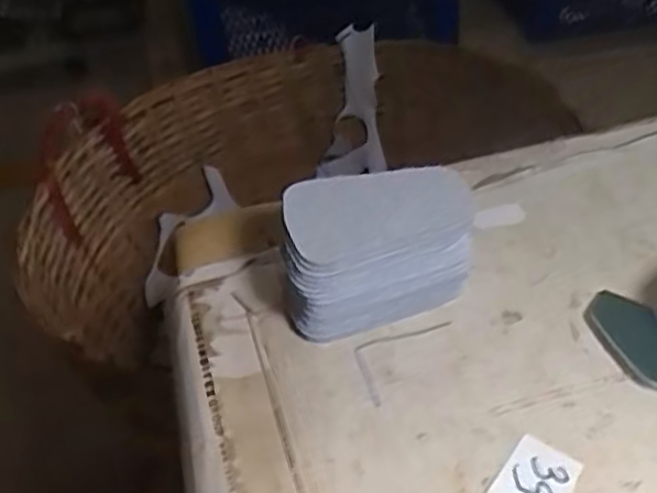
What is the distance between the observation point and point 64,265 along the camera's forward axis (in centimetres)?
108.5

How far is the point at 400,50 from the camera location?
1.230 m

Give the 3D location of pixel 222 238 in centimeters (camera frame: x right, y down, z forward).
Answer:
(-7.3, -0.6, 52.3)

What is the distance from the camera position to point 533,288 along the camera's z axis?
44.1 cm

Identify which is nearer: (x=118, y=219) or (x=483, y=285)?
(x=483, y=285)

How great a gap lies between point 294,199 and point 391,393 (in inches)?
4.80

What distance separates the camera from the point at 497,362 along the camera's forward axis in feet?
1.323

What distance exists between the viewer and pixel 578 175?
1.697 ft

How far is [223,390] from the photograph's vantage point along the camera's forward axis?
0.411m

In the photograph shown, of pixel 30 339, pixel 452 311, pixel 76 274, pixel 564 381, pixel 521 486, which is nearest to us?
pixel 521 486

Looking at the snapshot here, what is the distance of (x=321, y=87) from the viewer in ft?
4.286

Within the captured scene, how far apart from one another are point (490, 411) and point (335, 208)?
139 mm

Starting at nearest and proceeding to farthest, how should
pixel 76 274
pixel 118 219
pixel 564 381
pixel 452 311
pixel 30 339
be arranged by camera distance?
1. pixel 564 381
2. pixel 452 311
3. pixel 76 274
4. pixel 118 219
5. pixel 30 339

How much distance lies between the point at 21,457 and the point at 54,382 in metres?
0.239

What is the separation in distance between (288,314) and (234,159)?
35.86 inches

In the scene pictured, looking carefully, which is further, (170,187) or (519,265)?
(170,187)

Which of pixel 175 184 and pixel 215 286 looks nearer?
pixel 215 286

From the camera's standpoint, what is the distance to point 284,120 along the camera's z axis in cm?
132.4

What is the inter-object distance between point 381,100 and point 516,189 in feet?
2.639

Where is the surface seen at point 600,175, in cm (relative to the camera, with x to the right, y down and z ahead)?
(19.0, -5.0, 51.3)

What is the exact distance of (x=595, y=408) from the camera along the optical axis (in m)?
0.373

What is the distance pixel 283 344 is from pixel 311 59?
0.933 meters

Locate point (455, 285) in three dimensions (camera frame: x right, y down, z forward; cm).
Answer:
(7.5, 2.3, 43.7)
